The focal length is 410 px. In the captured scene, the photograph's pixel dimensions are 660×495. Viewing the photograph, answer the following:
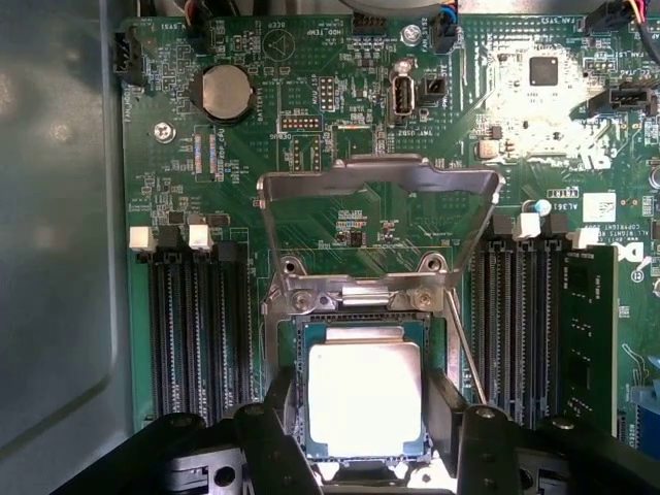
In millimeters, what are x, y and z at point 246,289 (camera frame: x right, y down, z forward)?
(-31, 14, 155)

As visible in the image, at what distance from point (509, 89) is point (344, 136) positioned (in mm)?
67

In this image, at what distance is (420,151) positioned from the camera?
0.514 feet

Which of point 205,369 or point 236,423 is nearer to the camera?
point 236,423

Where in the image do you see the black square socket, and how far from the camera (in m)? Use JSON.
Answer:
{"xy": [361, 323], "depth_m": 0.153}

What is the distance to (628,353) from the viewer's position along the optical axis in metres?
0.162

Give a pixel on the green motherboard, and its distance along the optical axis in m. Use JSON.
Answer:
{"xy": [340, 124], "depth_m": 0.156}

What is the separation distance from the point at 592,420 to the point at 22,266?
0.183 m

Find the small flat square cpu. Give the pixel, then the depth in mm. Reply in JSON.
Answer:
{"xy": [366, 396], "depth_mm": 152}

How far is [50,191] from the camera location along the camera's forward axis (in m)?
0.117

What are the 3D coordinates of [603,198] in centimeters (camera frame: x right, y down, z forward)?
(10.8, -2.1, 15.8)

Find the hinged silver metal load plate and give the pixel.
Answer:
[382,180]

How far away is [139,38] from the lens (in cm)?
15.3

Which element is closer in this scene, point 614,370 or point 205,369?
point 614,370

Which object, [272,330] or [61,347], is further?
[272,330]

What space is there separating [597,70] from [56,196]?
0.646 ft

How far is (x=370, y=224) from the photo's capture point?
157 millimetres

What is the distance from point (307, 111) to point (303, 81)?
0.011 meters

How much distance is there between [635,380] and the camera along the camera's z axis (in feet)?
0.534

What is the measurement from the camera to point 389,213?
15.7cm

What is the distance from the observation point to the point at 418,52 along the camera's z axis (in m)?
0.155
